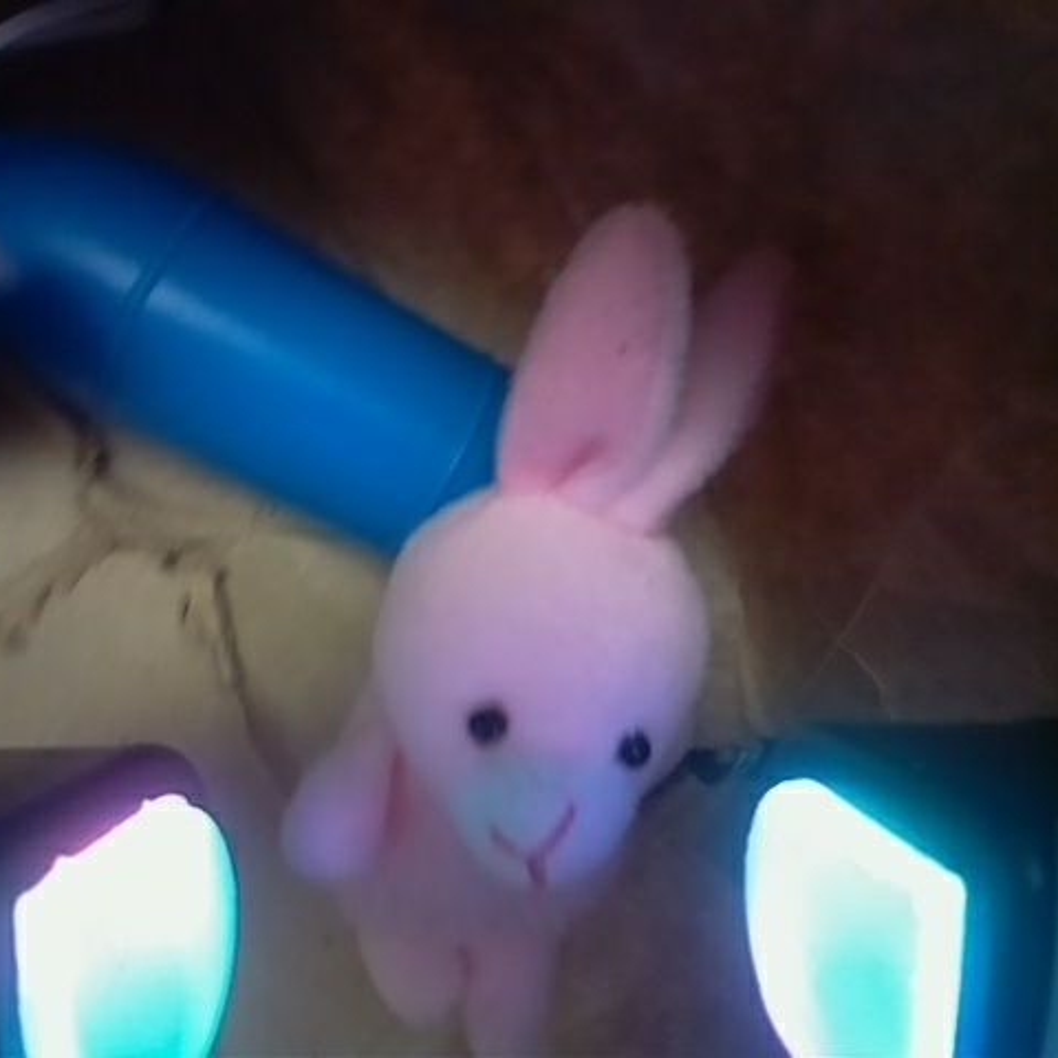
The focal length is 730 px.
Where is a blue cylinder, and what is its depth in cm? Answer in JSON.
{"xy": [153, 303], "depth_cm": 8.5}
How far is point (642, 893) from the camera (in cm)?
11.6
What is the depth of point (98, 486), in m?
0.110
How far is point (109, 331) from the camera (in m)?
0.086
